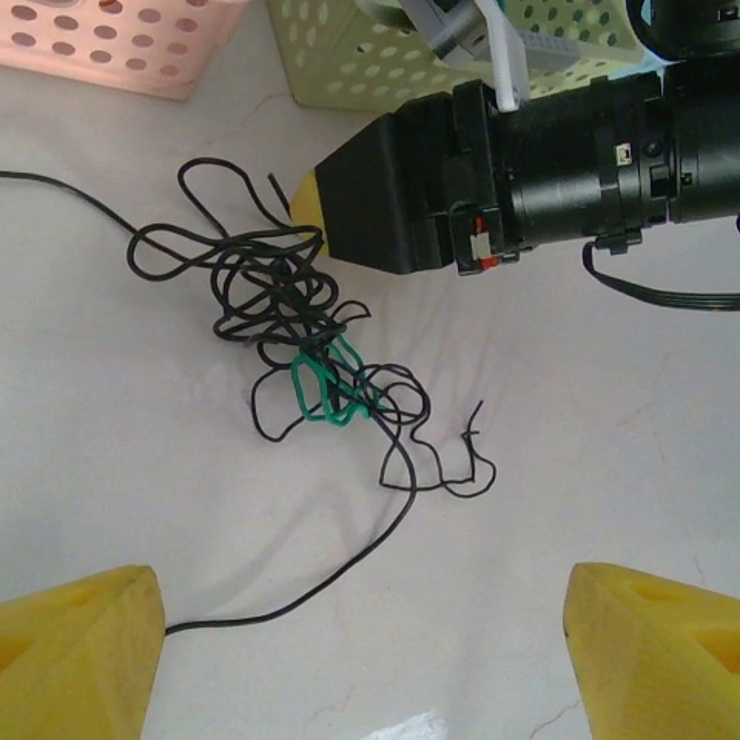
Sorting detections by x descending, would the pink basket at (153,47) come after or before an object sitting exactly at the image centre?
after
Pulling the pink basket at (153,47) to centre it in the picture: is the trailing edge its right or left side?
left
